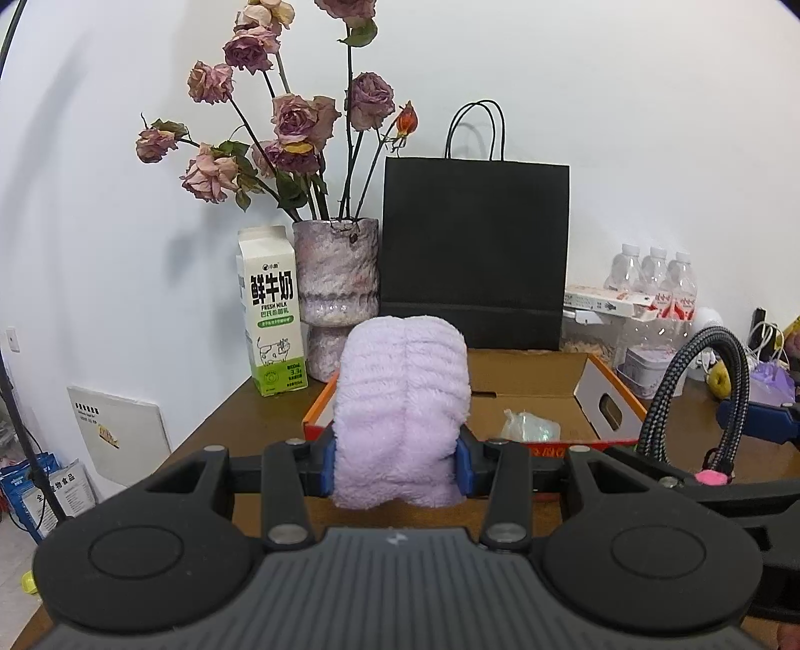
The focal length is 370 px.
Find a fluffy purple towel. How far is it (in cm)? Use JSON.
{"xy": [403, 410], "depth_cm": 12.4}
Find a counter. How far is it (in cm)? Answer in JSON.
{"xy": [240, 425], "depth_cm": 42.7}
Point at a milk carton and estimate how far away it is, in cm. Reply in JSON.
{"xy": [273, 320], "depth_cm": 48.5}
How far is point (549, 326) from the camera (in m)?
0.485
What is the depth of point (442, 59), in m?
0.491
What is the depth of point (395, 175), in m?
0.465
